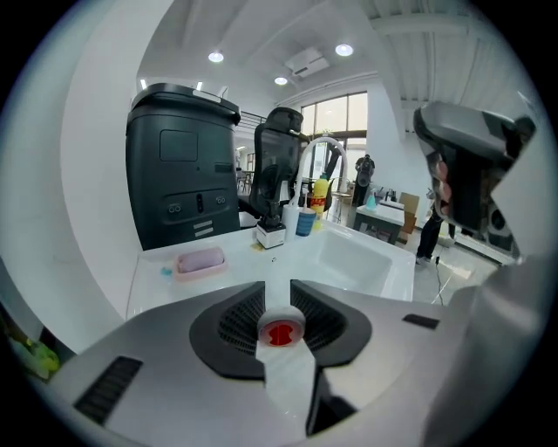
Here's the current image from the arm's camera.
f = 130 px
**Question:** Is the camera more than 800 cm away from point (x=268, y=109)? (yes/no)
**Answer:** No

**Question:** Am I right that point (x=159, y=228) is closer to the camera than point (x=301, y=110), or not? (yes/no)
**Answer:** Yes

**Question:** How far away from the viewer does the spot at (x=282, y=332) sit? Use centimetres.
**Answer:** Approximately 8.1 cm

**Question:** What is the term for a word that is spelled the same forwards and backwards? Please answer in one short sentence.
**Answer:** Such a word is called a palindrome.

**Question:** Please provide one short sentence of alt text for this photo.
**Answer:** A wide-angle gripper view shows a white sink area in a bright indoor space with an office chair in the background.

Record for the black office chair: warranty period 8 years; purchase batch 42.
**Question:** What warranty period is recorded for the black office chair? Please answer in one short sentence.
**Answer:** The recorded warranty period for the black office chair is 8 years.

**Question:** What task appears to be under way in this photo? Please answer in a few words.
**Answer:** Working with items around a sink

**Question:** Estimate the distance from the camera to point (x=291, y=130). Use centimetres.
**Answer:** Approximately 78.0 cm

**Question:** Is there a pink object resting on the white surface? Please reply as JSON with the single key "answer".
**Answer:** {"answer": "yes"}

